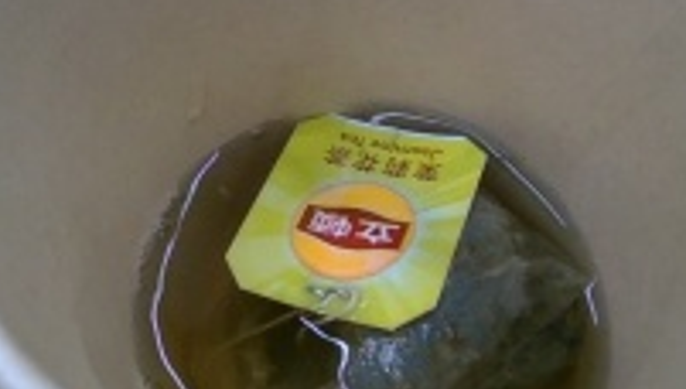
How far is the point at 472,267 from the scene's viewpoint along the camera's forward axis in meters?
0.111

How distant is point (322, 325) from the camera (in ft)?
0.344

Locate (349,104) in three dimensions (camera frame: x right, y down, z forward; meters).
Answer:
(0.001, -0.018, 0.148)

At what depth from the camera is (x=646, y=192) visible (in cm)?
10.1

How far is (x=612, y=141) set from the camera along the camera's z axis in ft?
0.357

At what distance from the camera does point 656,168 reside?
99 millimetres

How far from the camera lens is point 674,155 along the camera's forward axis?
0.316 ft

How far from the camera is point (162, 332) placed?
0.367 ft

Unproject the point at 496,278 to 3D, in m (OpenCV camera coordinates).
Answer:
(0.022, 0.012, 0.110)

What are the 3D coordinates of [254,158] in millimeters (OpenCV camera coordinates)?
(-17, -7, 139)

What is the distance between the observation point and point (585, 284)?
0.367 ft

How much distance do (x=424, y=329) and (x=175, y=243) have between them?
0.152ft

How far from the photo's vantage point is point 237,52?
0.414 feet
